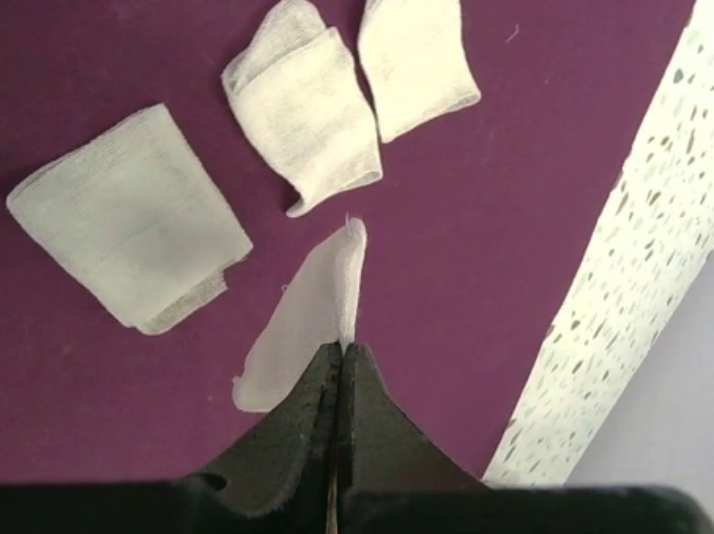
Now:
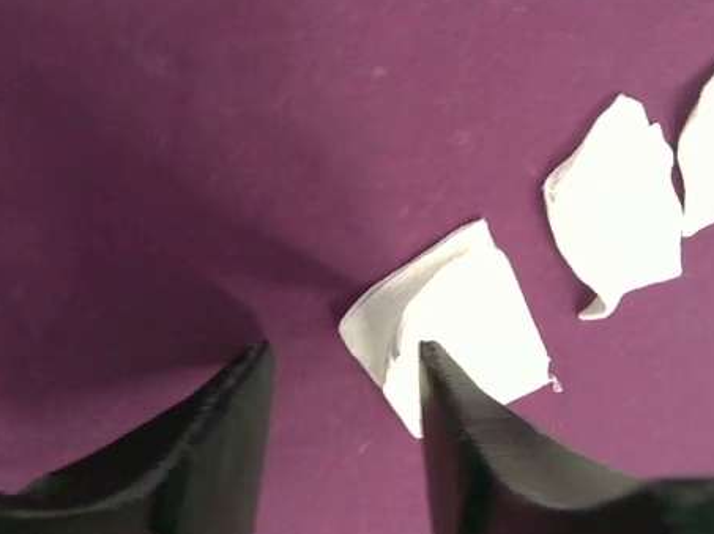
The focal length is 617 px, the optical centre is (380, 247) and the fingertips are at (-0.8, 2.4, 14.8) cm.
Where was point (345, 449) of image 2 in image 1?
[48, 350]
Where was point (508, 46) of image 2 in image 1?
out of view
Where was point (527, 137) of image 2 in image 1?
[196, 23]
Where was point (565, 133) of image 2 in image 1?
[238, 24]
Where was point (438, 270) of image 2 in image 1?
[119, 155]
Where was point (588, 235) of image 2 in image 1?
[280, 131]
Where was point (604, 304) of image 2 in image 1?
[305, 199]
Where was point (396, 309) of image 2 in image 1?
[77, 193]
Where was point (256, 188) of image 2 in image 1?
out of view
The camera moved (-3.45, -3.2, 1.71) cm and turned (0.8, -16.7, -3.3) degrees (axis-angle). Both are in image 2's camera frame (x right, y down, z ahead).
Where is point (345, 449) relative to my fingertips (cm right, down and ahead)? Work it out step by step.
In image 1: (48, 350)
Lens distortion: small
Without the rotation = (48, 350) rotated by (-0.8, 16.7, 3.3) degrees = (248, 335)
Shift in y = 335 − 449 = -114 px
Pixels from centre = 335 − 247 = 88 px
Depth = (focal length × move down − pixels from centre × move ahead) / shift = (617 × (-3.2) − 88 × 1.71) / (-114) = (-1974.4 − 150.48) / (-114) = -2124.88 / (-114) = 18.6 cm
Right of the camera = (x − centre x) × depth / focal length = (345 − 380) × 18.6 / 617 = -1.1 cm
Down from the camera = (y − centre y) × depth / focal length = (449 − 247) × 18.6 / 617 = 6.1 cm
Offset = (right, down, depth) − fingertips = (-1.1, 6.1, 18.6) − (-0.8, 2.4, 14.8) = (-0.3, 3.7, 3.8) cm
Between the fingers? no
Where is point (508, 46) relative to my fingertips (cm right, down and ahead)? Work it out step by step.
In image 1: out of view, so can't triangulate
Estimated depth ≈ 14.1 cm
Right of the camera = (x − centre x) × depth / focal length = (508 − 380) × 14.1 / 617 = 2.9 cm
Down from the camera = (y − centre y) × depth / focal length = (46 − 247) × 14.1 / 617 = -4.6 cm
Offset = (right, down, depth) − fingertips = (2.9, -4.6, 14.1) − (-0.8, 2.4, 14.8) = (3.7, -7.0, -0.7) cm
Between the fingers? no
